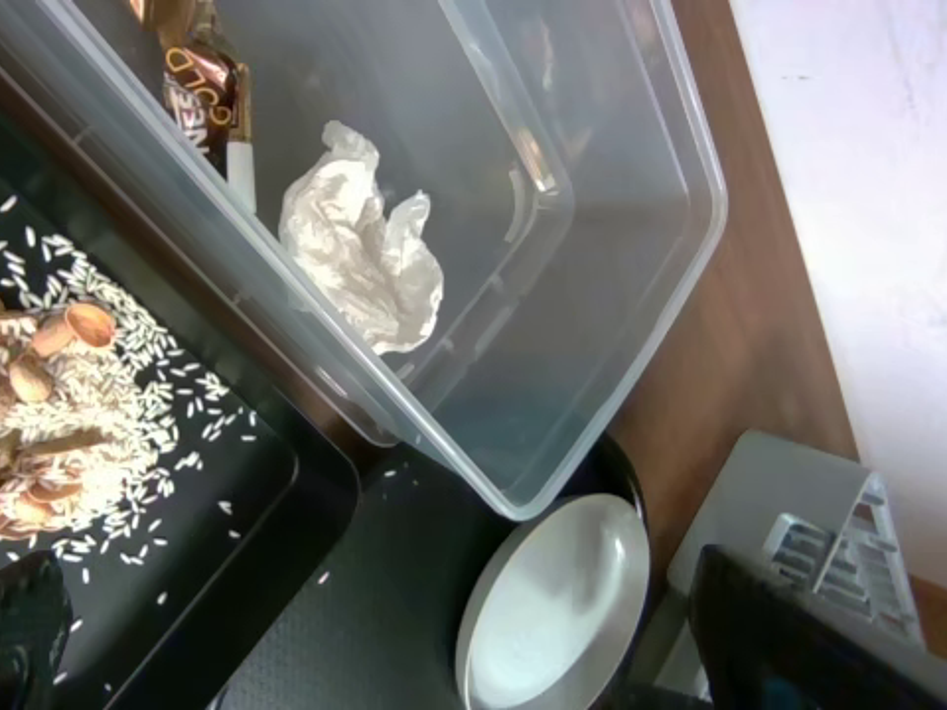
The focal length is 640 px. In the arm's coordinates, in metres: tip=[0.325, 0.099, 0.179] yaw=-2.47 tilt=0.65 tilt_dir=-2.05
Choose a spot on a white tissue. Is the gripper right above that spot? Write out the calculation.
White tissue: at (364, 255)
Where the gripper would land: (105, 360)
Gap right in the picture ≈ 0.092 m
Gap up in the picture ≈ 0.040 m
Picture right, in the arm's axes = (cos(yaw), sin(yaw)) = (cos(-2.47), sin(-2.47)) = (-0.783, -0.622)
Picture up, in the arm's axes = (-sin(yaw), cos(yaw)) = (0.622, -0.783)
Move = gap right × picture right + gap up × picture up = 0.092 × (-0.783, -0.622) + 0.040 × (0.622, -0.783) = (-0.047, -0.089) m
New position = tip + move = (0.325, 0.099) + (-0.047, -0.089) = (0.278, 0.010) m
Length of the move = √((-0.047)² + (-0.089)²) = 0.101 m
Lined up (within 0.02 m)? 0.101 ≥ 0.02, so no
